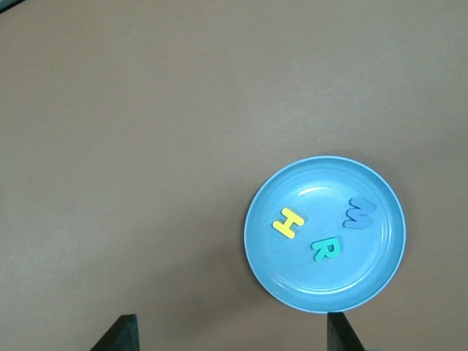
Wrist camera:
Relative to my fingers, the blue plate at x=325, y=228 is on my right.
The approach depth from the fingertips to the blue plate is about 0.250 meters.
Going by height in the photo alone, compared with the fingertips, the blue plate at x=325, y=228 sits higher.
